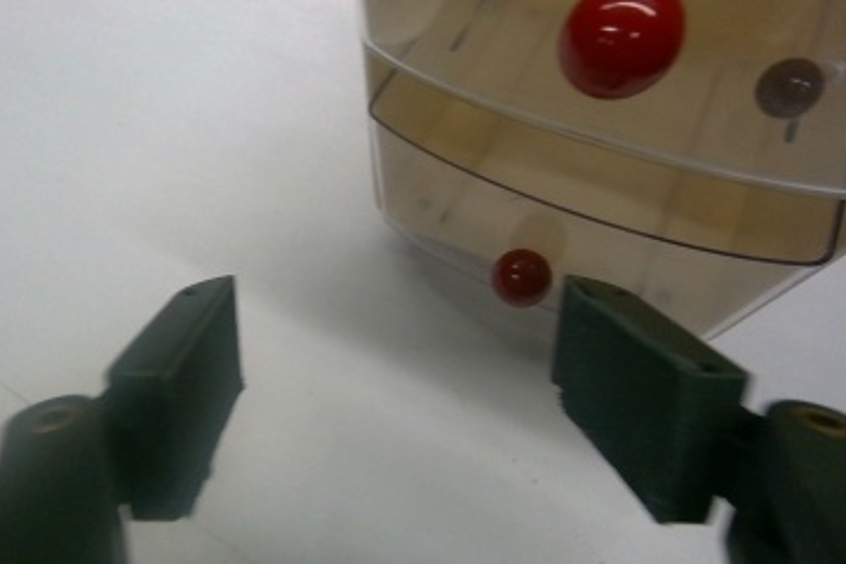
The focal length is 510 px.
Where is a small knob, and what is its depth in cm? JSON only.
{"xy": [522, 276], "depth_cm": 15.0}
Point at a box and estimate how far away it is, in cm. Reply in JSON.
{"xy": [607, 153], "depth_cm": 21.3}
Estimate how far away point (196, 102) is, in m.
0.280
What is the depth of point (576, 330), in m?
0.094
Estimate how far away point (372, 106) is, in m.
0.150
